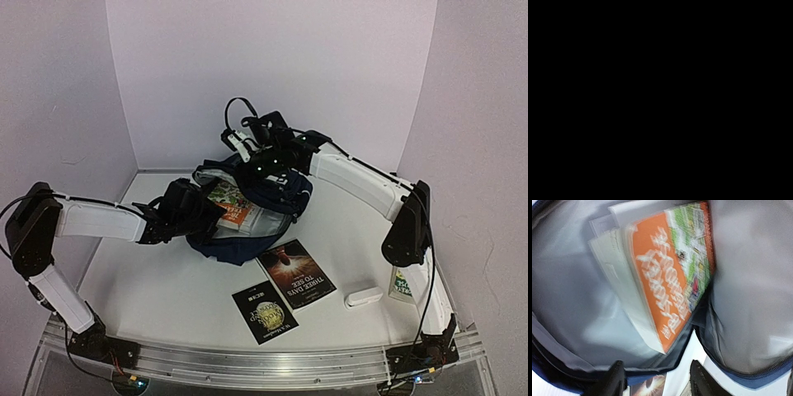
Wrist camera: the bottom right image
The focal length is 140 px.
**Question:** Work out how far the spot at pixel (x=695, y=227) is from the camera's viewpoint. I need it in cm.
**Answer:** 14.1

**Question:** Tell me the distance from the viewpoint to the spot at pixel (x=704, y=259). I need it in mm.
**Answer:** 171

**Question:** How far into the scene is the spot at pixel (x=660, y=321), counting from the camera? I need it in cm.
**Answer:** 12.5

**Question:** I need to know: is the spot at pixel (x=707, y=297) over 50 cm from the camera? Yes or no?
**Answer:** no

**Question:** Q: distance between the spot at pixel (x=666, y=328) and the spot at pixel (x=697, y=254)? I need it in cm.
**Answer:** 9.2

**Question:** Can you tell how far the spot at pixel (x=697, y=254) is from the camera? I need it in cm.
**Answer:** 15.4

